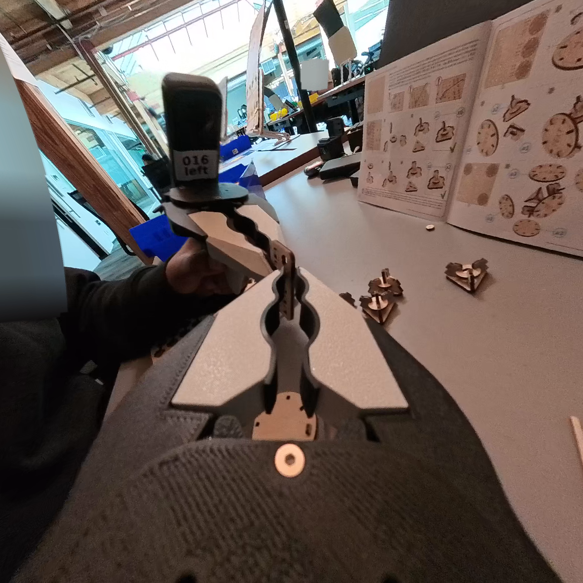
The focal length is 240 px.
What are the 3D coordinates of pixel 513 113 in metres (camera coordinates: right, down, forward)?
(0.185, -0.148, 0.204)

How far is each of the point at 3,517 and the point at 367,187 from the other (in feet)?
1.66

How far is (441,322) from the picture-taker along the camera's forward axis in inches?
7.74

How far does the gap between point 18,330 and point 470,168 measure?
1.553ft

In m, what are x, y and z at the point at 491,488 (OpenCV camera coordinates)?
(0.040, 0.040, 0.049)

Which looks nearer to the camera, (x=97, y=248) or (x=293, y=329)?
(x=293, y=329)

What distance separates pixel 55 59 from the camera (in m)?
3.95

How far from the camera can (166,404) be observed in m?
0.06

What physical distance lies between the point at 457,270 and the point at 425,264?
0.04m

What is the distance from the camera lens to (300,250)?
1.251 ft

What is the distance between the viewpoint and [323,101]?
2.91 m

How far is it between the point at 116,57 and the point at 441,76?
23.032ft

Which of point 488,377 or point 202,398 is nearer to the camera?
point 202,398

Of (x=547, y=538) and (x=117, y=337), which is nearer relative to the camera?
(x=547, y=538)

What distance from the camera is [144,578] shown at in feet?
0.12

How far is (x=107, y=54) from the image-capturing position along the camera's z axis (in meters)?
4.57

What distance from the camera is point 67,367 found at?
284mm
